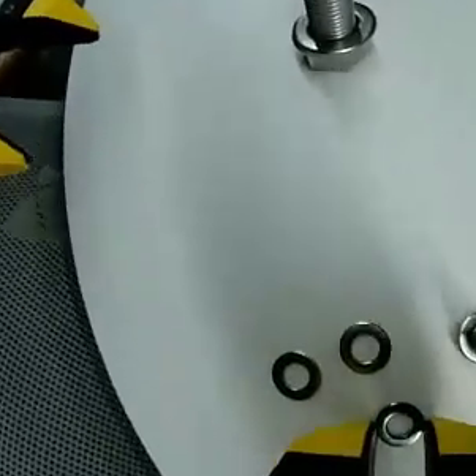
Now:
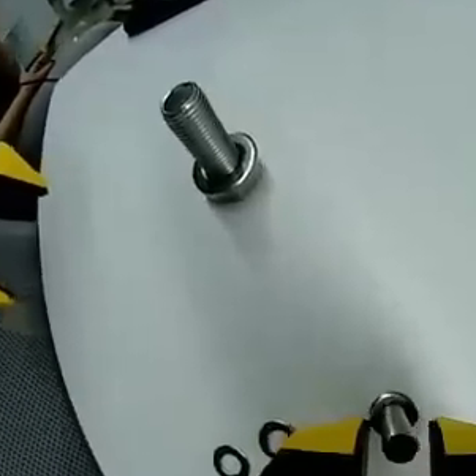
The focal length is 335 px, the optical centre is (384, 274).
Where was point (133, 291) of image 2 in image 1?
[185, 161]
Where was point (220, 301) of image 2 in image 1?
[305, 174]
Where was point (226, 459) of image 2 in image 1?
[285, 368]
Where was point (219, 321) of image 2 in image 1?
[300, 198]
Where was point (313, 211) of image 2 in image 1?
[426, 95]
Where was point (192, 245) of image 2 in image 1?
[272, 112]
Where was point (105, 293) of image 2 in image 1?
[144, 164]
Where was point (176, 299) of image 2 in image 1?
[244, 170]
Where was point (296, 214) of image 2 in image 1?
[406, 95]
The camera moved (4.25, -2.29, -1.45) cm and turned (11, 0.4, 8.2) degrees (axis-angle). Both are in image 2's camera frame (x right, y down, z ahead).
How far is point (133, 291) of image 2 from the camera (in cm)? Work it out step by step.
In image 1: (185, 161)
Lens distortion: too large to triangulate
Depth: about 14.8 cm
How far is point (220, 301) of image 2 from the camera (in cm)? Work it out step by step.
In image 1: (305, 174)
Lens distortion: too large to triangulate
Depth: about 14.7 cm
